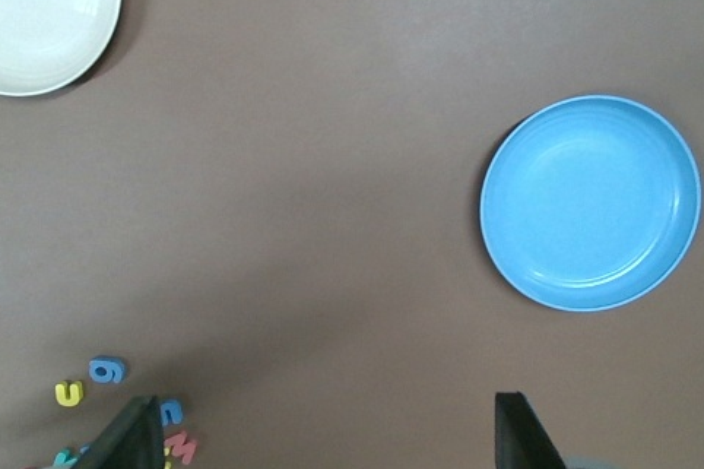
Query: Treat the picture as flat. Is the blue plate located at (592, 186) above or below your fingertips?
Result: above
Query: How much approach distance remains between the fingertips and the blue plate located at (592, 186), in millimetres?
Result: 362 millimetres
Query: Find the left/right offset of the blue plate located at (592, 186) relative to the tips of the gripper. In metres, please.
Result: right 0.223 metres
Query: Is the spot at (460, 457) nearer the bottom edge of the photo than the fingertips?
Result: yes
